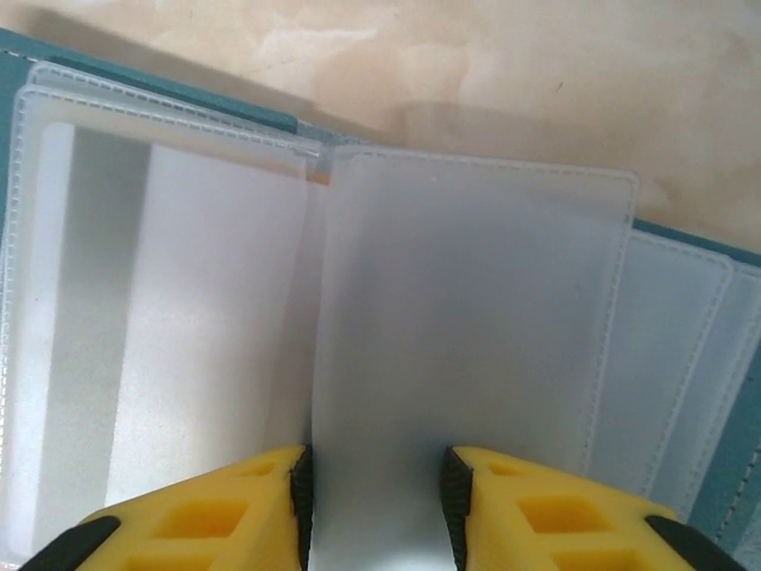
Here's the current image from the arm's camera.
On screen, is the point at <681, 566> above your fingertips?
No.
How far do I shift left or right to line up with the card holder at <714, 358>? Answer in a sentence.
To be in line with the card holder at <714, 358>, the fingertips should slide 0.059 m to the right.
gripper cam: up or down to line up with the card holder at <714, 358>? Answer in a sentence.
To face the card holder at <714, 358> head-on, the arm should shift in its camera frame up.
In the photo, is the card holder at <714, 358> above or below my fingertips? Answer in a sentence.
The card holder at <714, 358> appears above the fingertips in the photo.
